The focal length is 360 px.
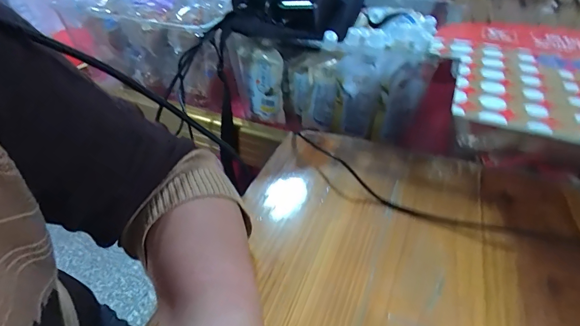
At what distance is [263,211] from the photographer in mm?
346

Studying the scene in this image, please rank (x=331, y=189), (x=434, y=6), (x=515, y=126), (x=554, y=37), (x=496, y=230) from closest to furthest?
(x=515, y=126) < (x=496, y=230) < (x=331, y=189) < (x=554, y=37) < (x=434, y=6)

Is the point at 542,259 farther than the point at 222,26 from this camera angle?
No

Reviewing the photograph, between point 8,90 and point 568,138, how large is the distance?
35.4 cm

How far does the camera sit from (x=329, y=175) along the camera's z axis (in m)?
0.377

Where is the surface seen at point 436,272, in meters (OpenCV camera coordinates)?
(0.116, 0.087, 0.282)

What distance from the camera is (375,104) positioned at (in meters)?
0.445

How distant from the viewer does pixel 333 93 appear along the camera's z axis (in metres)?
0.468

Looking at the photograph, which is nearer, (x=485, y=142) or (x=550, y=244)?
(x=550, y=244)

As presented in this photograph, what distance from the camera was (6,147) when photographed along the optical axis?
18.6 centimetres

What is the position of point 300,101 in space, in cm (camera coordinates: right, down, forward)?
(1.5, -8.9, 51.4)

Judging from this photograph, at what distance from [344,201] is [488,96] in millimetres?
155

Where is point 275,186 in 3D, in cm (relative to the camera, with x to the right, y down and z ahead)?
(-1.5, 2.5, 37.1)

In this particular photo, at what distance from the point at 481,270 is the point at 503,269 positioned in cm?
1.8

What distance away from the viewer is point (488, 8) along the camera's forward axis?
2.035ft

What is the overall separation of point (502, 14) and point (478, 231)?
0.505m

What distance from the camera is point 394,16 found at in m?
0.543

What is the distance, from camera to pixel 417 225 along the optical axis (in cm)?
32.2

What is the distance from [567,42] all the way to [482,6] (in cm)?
23.2

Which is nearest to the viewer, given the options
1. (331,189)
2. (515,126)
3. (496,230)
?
(515,126)

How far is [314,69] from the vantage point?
18.20 inches

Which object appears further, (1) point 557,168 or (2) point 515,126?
(1) point 557,168
